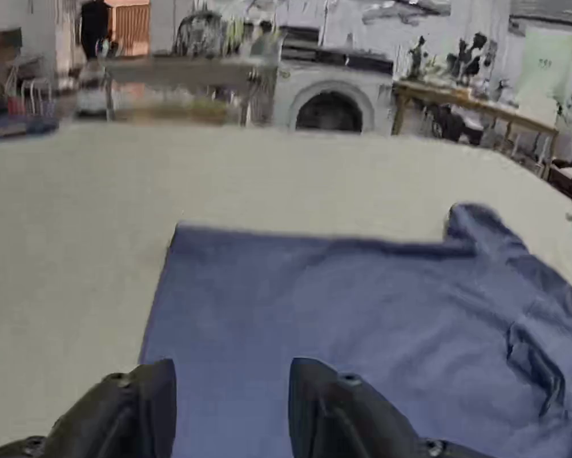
What's the z-distance of the surface at (x=433, y=333) from the camera? No need to be exact.

The surface at (x=433, y=333) sits 35 cm from the camera.

How far away from the viewer does the surface at (x=135, y=125) sit? No need to be exact.

The camera sees the surface at (x=135, y=125) at a depth of 86 cm.

Measure how far the surface at (x=337, y=164) and the surface at (x=358, y=267) are from each other. No need to be exact.

The direct distance between the surface at (x=337, y=164) and the surface at (x=358, y=267) works out to 41 cm.

The surface at (x=240, y=167) or the surface at (x=337, y=164): which one is nearer the camera?

Comparing the surface at (x=240, y=167) and the surface at (x=337, y=164), the smaller distance from the camera belongs to the surface at (x=240, y=167).

